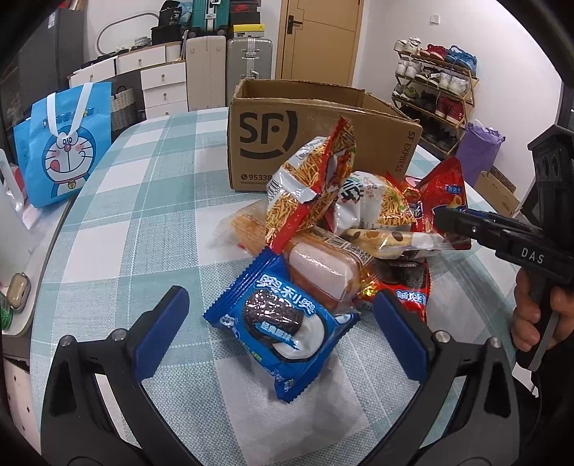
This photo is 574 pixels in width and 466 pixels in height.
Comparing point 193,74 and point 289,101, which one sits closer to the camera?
point 289,101

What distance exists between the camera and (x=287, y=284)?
147 mm

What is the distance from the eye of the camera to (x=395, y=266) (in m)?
0.180

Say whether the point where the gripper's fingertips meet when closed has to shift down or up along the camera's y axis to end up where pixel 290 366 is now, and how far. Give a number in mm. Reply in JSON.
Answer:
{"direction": "down", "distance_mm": 56}

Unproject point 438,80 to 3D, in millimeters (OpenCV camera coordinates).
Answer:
(1467, -1336, 1321)

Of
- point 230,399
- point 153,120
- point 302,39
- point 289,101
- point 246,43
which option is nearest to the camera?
point 230,399

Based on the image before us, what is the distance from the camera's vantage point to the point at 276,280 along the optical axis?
0.150m

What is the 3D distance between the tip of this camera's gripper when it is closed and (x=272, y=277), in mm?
22

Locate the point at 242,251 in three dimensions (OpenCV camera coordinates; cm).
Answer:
(-4.0, 2.9, 23.2)

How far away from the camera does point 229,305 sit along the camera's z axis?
0.154 meters

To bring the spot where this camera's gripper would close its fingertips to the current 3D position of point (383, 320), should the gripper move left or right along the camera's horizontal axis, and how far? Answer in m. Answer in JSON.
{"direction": "right", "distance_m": 0.050}

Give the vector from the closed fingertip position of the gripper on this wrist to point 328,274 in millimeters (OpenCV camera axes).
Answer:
(35, 1, 23)

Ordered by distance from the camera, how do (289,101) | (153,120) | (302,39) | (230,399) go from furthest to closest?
(302,39), (153,120), (289,101), (230,399)

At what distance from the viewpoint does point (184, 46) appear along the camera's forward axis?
1.519m

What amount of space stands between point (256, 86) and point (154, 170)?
0.807 feet

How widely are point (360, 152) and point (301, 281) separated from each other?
0.191 meters

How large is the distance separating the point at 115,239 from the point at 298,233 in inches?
9.03

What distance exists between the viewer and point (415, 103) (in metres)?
1.765

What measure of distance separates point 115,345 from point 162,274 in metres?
0.162

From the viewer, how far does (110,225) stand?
239 mm

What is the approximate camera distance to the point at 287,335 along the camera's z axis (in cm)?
12.8

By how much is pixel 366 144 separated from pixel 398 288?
18.3 centimetres

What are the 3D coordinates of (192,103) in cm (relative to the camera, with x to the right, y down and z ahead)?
(-95.0, -130.5, 199.8)

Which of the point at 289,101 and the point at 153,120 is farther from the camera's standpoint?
the point at 153,120

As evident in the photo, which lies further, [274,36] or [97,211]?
[274,36]

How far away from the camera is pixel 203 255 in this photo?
0.224 m

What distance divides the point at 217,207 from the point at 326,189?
16.8cm
